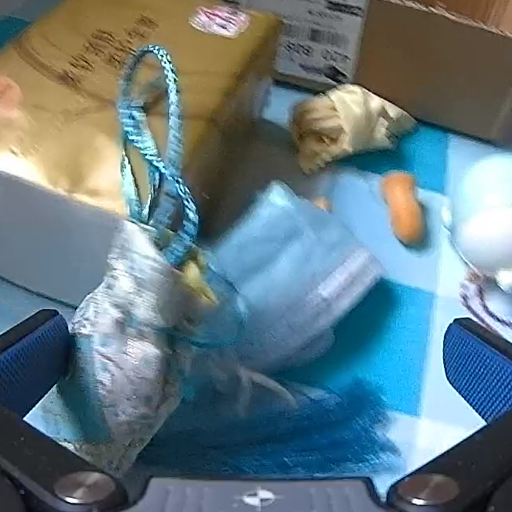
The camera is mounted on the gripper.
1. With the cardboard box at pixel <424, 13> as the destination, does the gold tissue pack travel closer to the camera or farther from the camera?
farther
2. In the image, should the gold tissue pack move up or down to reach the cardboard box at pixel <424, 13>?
up
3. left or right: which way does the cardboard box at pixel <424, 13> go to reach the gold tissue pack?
left
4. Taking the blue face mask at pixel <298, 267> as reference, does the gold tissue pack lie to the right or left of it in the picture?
left
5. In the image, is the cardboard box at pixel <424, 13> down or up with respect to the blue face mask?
up
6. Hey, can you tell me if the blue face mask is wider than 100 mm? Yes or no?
no
